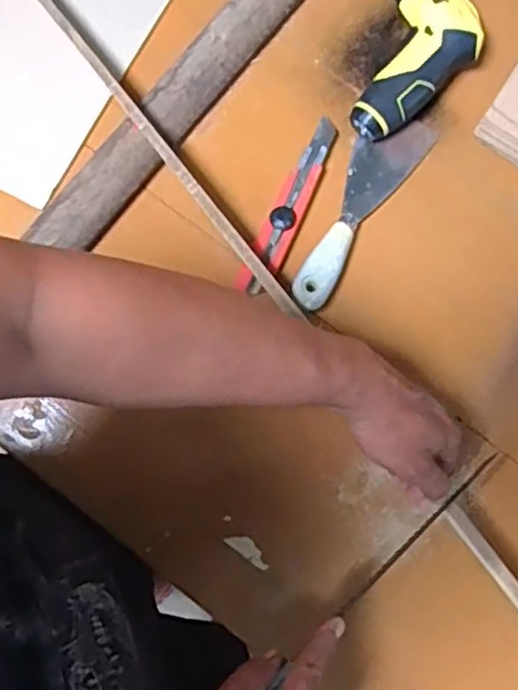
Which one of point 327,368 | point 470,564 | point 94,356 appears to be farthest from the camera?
point 470,564

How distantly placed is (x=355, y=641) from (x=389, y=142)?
43.0 cm

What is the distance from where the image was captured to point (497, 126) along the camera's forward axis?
0.586 meters

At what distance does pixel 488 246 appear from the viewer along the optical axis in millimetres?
594

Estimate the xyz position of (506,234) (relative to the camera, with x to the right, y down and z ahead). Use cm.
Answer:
(22.2, -9.9, 59.5)

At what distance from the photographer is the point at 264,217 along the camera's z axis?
1.956ft

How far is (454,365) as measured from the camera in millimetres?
581

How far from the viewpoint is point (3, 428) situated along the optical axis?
57.9cm

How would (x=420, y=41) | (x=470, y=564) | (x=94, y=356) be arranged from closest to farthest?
(x=94, y=356) → (x=470, y=564) → (x=420, y=41)

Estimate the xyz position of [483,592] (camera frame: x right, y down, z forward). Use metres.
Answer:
(0.179, 0.197, 0.532)

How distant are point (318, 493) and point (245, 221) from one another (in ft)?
0.798

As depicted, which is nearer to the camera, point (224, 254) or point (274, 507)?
point (274, 507)

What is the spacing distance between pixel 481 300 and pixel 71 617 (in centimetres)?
42.0

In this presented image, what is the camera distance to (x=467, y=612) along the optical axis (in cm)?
53.4

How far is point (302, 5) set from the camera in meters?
0.637

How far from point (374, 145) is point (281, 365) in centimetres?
29.9

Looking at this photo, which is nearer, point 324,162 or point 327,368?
point 327,368

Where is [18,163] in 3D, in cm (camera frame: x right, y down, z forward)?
(-23.9, -18.2, 68.5)

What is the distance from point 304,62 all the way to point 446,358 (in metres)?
0.307

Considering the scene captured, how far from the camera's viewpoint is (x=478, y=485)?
0.552m

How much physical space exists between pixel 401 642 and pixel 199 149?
45.6cm

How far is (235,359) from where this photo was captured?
37.8cm

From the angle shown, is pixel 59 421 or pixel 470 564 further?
pixel 59 421
